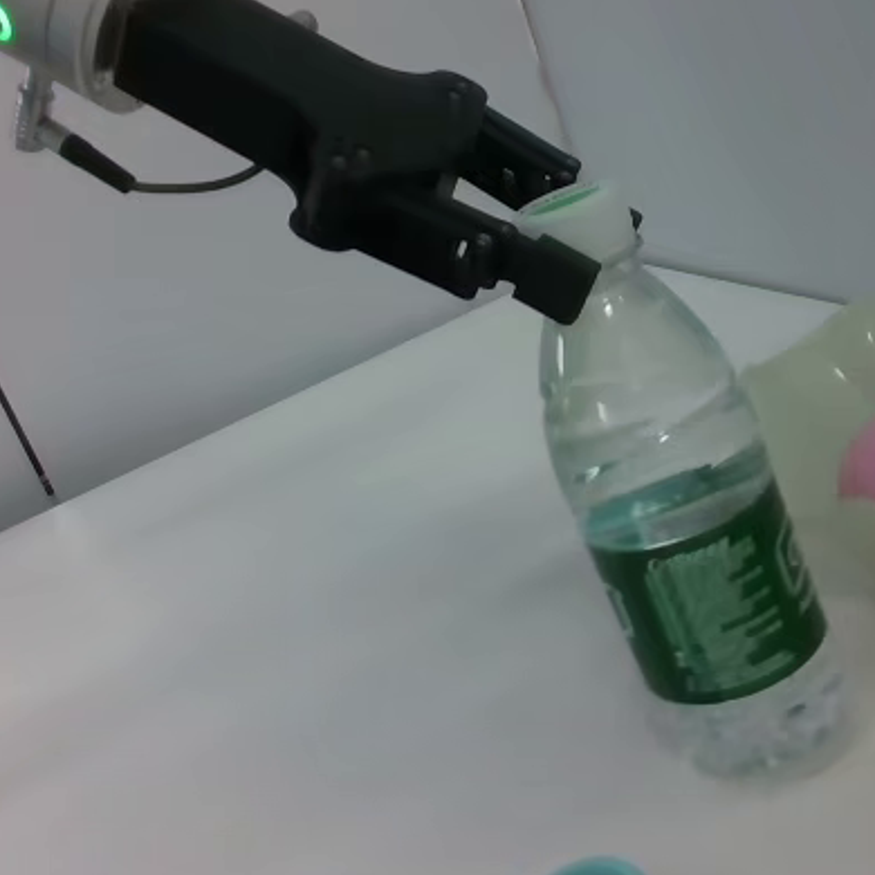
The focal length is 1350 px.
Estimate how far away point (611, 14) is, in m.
0.822
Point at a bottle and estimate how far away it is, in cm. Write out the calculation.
Pixel: (651, 429)
Opposite edges: (556, 193), (781, 765)
Size in the image = √((781 − 556)² + (765 − 193)²) = 615 px
Real size ≈ 18.6 cm
Depth = focal length × real size / size in the image = 1350 × 18.6 / 615 = 40.8 cm
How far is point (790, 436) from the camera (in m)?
0.536
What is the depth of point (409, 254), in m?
0.370
